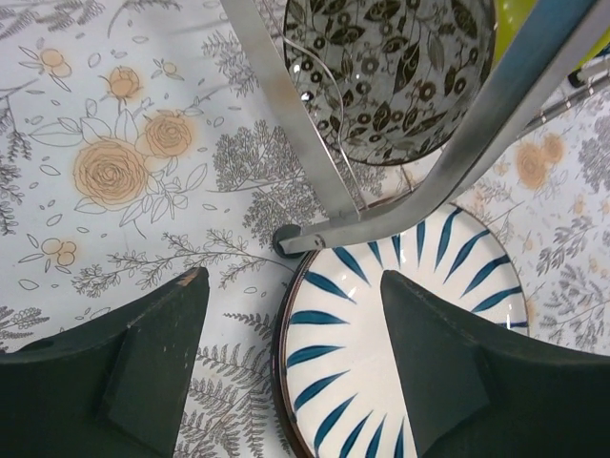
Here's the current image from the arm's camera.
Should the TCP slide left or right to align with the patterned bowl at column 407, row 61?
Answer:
For the patterned bowl at column 407, row 61, it's right.
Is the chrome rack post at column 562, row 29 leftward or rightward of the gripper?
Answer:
Right!
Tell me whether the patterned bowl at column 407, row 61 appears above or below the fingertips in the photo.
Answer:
In the photo, the patterned bowl at column 407, row 61 is above the fingertips.
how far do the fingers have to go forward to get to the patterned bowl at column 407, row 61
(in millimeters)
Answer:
Approximately 137 millimeters.
